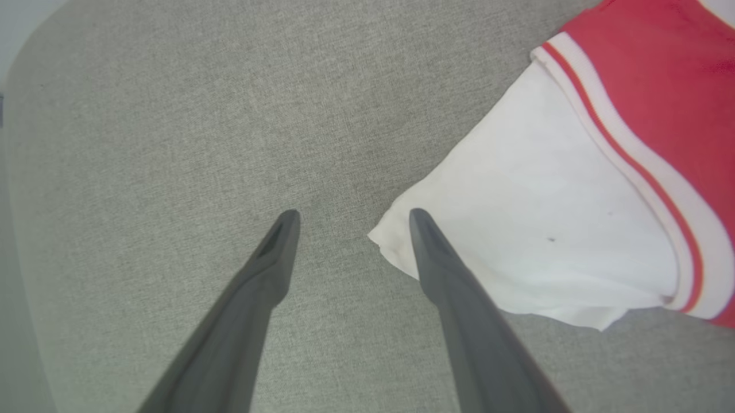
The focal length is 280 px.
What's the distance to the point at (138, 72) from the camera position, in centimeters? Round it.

About 18 cm

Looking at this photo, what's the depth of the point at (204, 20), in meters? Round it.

About 0.18 m

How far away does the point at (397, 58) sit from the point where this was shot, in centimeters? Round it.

About 15 cm

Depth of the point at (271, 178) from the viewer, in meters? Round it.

About 0.16 m

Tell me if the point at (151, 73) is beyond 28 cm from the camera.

No

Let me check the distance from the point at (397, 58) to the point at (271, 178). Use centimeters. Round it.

About 10 cm

